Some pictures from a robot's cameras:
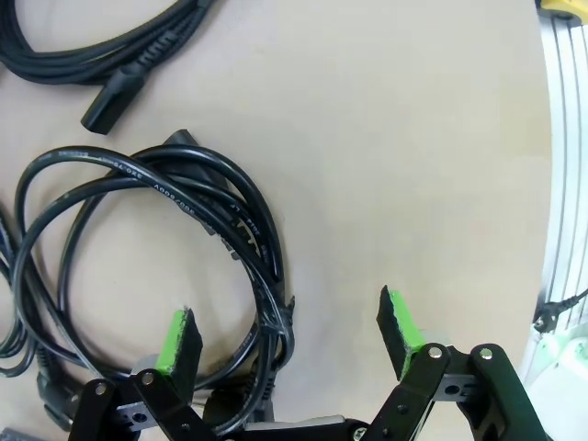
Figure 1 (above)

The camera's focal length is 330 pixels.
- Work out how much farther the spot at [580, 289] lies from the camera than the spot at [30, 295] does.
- 0.186 m
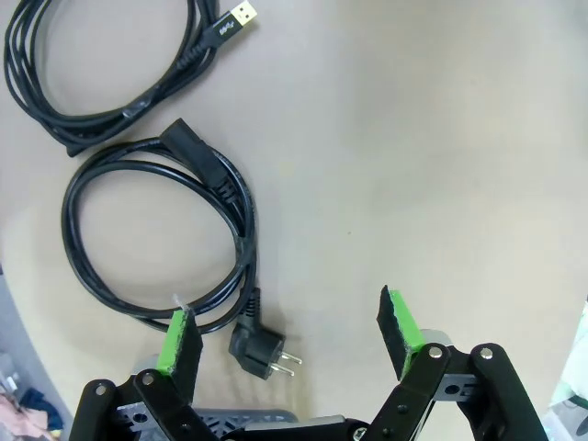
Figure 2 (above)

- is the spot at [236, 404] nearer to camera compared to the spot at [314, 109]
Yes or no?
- No
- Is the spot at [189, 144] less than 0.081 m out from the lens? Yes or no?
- No
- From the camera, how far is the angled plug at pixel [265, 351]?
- 0.226 m
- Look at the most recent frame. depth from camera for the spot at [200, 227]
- 0.228 m
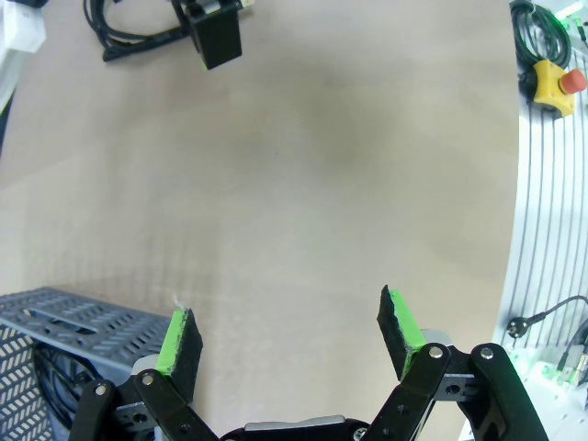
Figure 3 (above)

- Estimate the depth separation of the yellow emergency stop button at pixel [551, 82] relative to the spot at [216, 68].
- 0.094 m
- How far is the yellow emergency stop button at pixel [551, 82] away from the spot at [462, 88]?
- 0.270 m
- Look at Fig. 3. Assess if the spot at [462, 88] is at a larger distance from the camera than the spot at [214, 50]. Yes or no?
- Yes
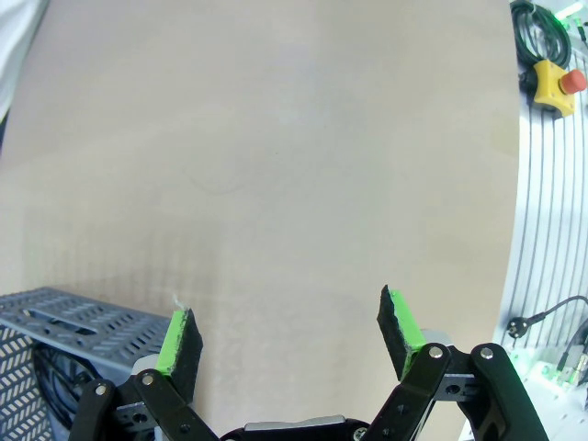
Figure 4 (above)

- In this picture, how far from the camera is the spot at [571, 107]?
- 0.387 m
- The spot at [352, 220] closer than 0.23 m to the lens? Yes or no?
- No
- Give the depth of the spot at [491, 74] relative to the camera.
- 0.295 m
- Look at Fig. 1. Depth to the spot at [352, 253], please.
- 0.161 m
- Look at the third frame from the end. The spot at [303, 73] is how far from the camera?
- 0.197 m
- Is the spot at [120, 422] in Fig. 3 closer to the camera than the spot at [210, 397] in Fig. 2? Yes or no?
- Yes
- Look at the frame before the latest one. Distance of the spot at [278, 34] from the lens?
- 0.290 m
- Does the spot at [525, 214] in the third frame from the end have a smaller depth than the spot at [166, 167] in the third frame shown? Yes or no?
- Yes
